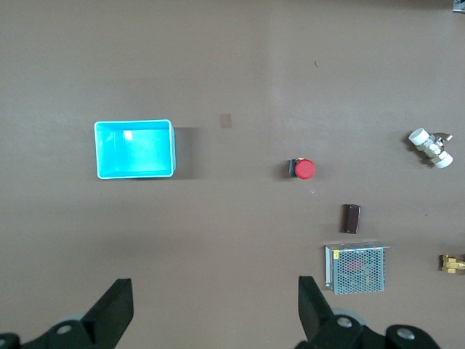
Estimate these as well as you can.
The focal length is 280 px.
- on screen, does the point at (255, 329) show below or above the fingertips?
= below
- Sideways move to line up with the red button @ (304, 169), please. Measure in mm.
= right by 142
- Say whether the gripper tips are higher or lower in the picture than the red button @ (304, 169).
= lower
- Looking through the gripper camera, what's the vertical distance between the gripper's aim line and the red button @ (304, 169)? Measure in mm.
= up by 46
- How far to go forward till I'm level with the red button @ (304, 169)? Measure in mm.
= 381
